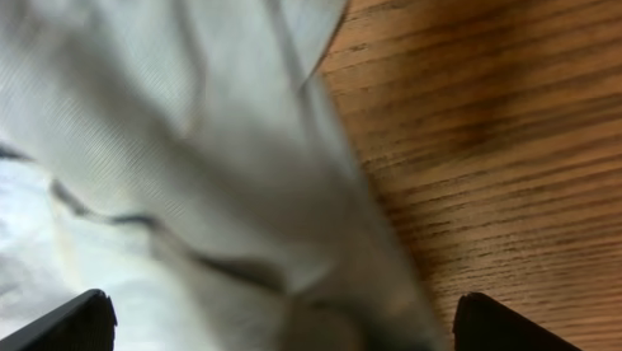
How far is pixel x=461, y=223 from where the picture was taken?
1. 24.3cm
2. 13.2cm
2.
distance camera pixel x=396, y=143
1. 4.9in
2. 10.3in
1.
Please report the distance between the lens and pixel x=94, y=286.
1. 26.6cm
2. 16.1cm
2.
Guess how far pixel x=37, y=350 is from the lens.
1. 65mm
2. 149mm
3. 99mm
1.
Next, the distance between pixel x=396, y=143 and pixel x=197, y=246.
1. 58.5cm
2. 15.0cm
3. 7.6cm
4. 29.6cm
3.
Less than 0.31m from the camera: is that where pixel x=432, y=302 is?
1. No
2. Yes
2.
